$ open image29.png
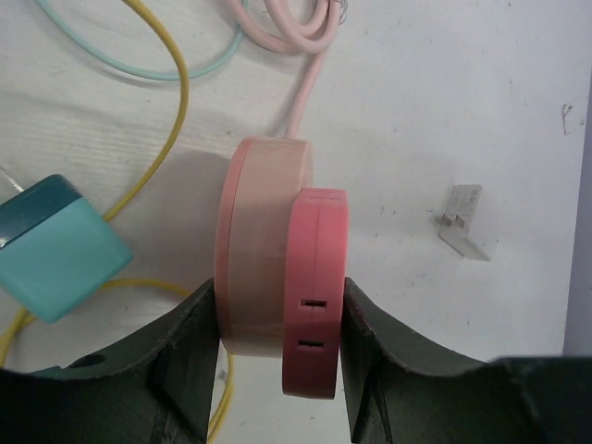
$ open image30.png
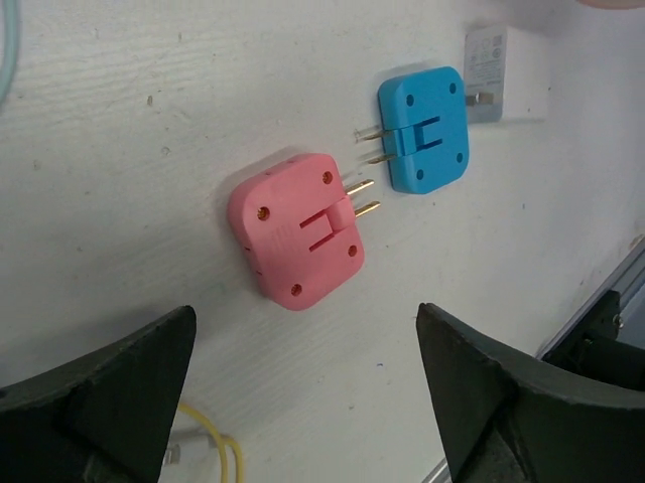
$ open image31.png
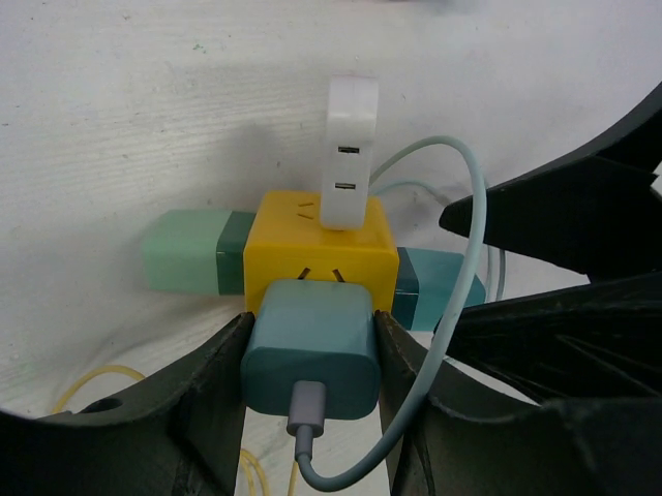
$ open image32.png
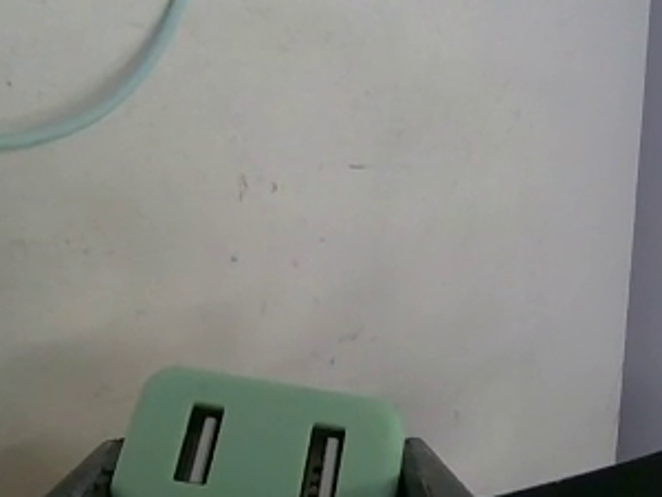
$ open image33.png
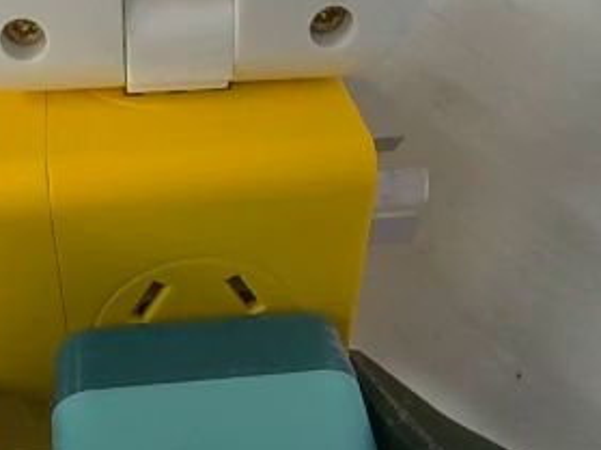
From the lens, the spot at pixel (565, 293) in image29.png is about 554 mm away.
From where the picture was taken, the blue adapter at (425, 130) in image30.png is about 212 mm away.
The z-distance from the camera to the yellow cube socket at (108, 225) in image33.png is 106 mm.
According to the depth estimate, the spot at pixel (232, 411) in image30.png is 190 mm from the camera.
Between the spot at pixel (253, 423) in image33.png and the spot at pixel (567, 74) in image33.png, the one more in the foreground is the spot at pixel (253, 423) in image33.png.
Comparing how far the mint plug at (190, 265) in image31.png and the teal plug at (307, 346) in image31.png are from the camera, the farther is the mint plug.
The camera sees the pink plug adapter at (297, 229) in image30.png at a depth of 175 mm.
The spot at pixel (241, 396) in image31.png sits 118 mm from the camera.
